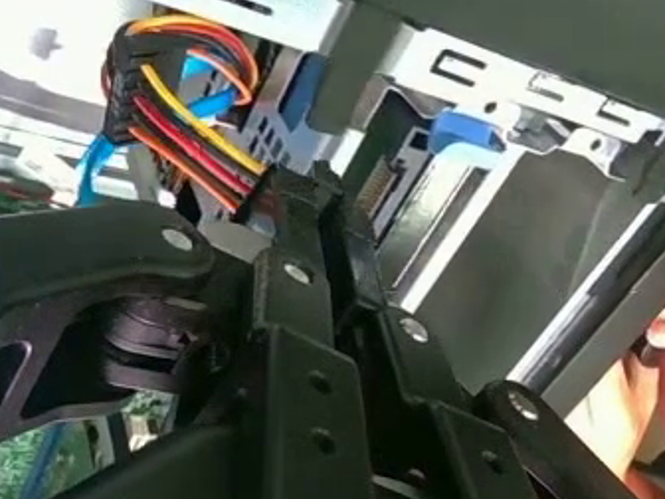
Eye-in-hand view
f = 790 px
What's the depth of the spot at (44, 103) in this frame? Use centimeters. 30.7
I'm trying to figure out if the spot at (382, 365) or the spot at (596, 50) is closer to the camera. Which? spot at (382, 365)
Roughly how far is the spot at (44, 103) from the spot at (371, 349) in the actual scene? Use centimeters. 22.9
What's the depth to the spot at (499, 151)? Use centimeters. 18.3
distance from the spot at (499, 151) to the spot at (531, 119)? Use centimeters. 1.2
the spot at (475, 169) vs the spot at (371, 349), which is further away spot at (475, 169)
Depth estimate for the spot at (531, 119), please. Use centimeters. 18.8
